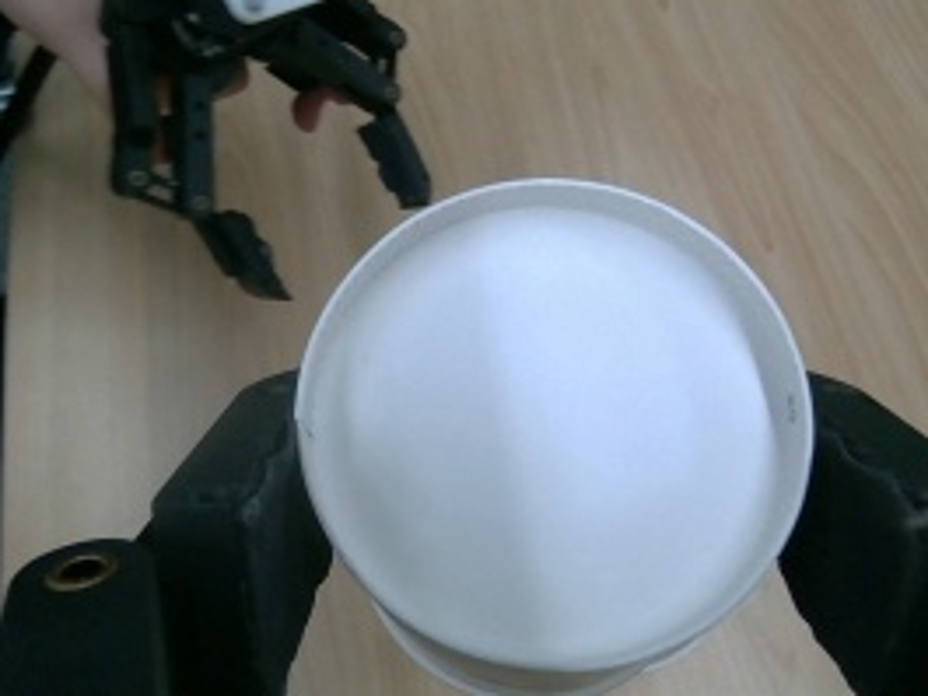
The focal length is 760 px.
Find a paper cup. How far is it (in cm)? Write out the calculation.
Pixel: (558, 410)
Edge pixels: (351, 566), (762, 287)
Span in the image = sqrt((762 - 351)**2 + (566 - 287)**2) = 497 px
Real span ~ 5.5 cm
Distance = focal length * real span / span in the image = 760 * 5.5 / 497 = 8.4 cm
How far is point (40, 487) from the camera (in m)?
0.373
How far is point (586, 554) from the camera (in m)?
0.080
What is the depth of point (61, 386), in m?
0.392
